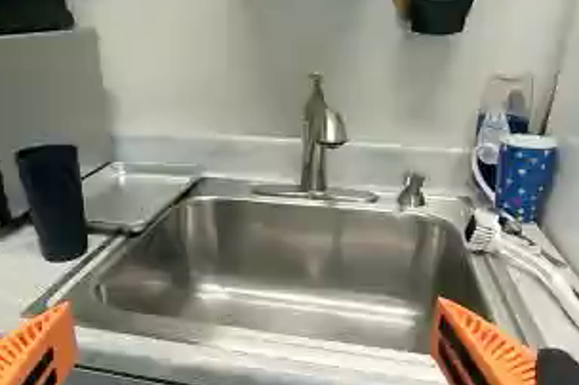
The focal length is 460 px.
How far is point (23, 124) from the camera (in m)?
0.784
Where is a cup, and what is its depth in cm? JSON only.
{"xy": [48, 168], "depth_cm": 64.1}
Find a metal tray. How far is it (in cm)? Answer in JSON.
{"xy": [128, 197], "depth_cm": 95.6}
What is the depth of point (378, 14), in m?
0.887
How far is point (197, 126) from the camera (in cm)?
106.4
